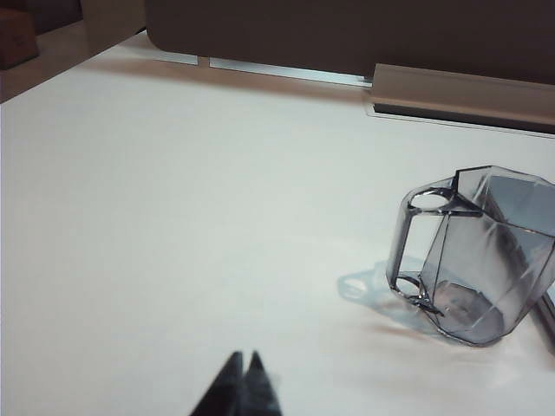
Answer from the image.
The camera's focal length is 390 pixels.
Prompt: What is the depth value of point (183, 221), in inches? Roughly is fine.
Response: 14 inches

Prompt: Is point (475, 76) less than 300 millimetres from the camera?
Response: No

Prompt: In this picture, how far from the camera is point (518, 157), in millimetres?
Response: 540 millimetres

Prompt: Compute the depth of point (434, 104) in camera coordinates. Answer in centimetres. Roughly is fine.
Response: 70 centimetres

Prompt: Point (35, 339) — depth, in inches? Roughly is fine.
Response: 10 inches

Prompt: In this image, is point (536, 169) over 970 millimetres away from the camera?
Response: No

